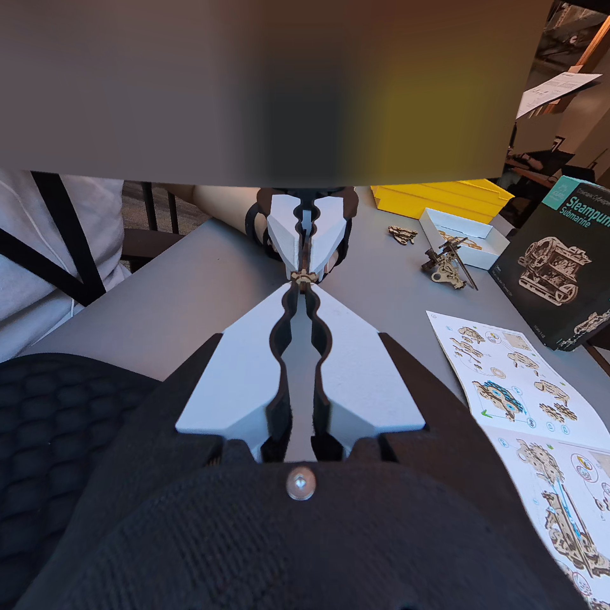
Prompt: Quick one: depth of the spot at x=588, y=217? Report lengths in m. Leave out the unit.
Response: 0.323

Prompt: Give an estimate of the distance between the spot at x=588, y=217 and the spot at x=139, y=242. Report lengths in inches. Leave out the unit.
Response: 27.9

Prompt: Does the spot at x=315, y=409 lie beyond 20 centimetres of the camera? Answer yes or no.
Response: no

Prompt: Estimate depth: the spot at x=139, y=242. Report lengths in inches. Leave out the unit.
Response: 19.9

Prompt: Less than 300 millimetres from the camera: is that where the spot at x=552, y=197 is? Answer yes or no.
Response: no

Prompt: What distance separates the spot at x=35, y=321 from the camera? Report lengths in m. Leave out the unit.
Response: 0.201

